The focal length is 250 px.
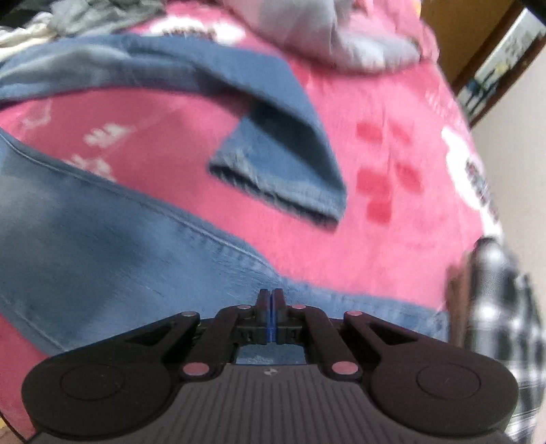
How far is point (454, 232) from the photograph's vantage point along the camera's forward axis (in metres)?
0.268

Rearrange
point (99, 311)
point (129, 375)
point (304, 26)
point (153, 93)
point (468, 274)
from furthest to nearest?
point (304, 26) > point (153, 93) > point (468, 274) > point (99, 311) > point (129, 375)

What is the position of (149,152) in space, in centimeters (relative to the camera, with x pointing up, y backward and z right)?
(7.3, -20.5, -11.0)

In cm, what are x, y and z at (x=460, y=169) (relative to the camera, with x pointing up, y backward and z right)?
(11.0, -33.9, 32.6)

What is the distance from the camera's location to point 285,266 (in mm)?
198

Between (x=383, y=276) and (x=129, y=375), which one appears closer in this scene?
(x=129, y=375)

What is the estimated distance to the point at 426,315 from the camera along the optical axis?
0.646 ft

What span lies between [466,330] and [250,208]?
222 millimetres

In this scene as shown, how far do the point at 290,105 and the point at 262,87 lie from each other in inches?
1.40

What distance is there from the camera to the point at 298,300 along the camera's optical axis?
0.179 metres

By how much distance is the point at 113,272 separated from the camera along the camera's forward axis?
0.505ft

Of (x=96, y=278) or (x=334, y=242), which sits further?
(x=334, y=242)

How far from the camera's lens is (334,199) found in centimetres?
21.7

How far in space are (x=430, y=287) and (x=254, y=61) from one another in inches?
12.10

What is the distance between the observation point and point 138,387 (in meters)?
0.046

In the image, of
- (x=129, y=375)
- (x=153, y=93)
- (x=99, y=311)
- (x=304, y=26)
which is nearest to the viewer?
(x=129, y=375)

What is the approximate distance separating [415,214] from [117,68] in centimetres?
39.3

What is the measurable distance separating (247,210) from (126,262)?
10.5 cm

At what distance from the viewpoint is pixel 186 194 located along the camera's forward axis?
0.655ft

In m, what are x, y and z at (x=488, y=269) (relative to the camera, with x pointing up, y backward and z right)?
(-0.033, -0.168, 0.198)

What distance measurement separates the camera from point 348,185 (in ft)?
0.824

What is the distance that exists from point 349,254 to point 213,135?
17.0 cm
